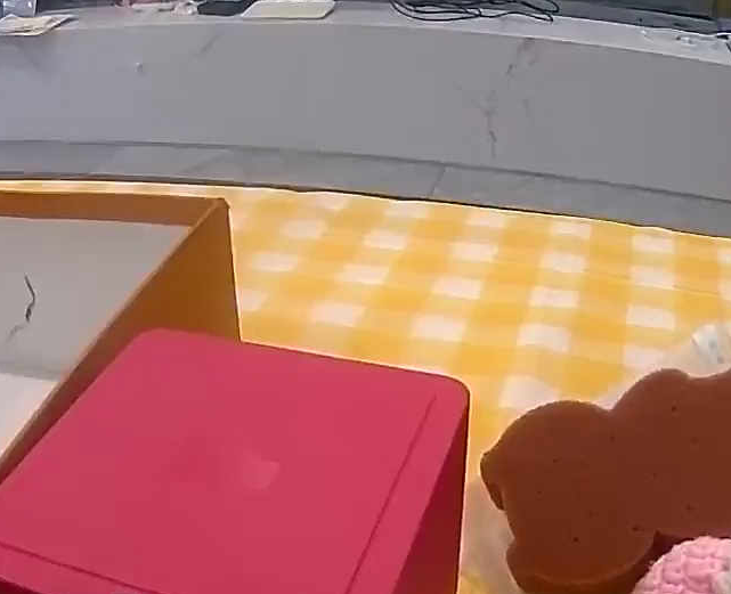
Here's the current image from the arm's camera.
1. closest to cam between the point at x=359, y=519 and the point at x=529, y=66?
point at x=359, y=519
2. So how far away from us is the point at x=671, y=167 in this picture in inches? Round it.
66
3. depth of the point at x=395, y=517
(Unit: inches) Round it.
8
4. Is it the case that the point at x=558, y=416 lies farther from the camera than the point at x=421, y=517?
Yep
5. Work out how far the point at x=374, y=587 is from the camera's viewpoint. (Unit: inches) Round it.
7
